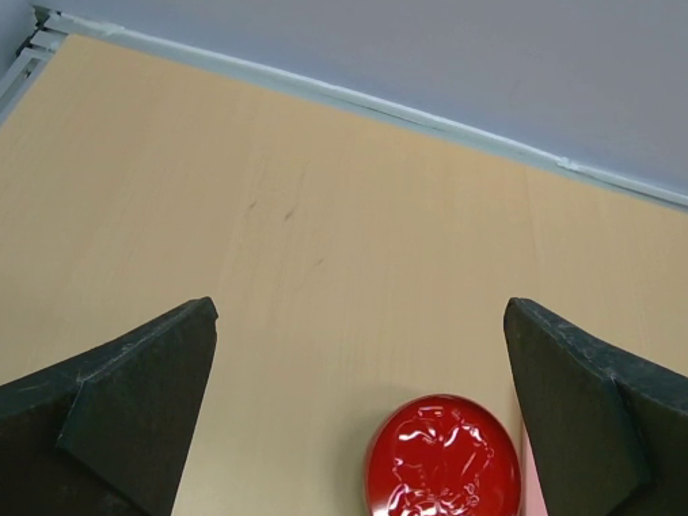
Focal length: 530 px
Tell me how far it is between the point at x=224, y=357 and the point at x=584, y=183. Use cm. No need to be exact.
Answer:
approximately 46 cm
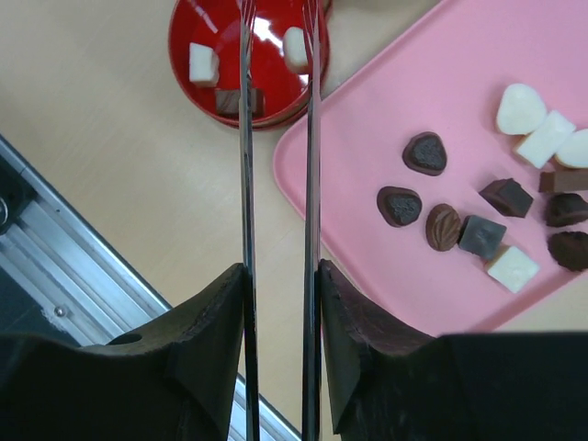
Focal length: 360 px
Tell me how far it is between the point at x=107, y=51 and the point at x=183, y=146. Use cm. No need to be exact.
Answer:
approximately 10 cm
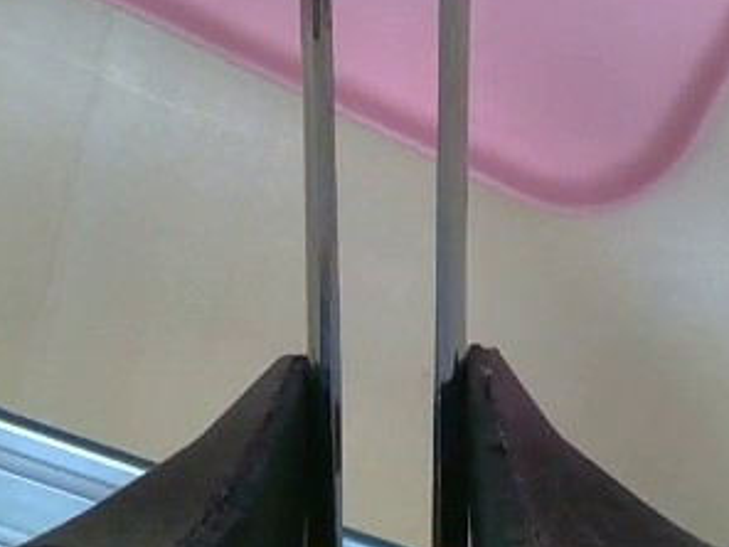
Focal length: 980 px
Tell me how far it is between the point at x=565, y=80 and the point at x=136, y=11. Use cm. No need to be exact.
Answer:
approximately 12 cm
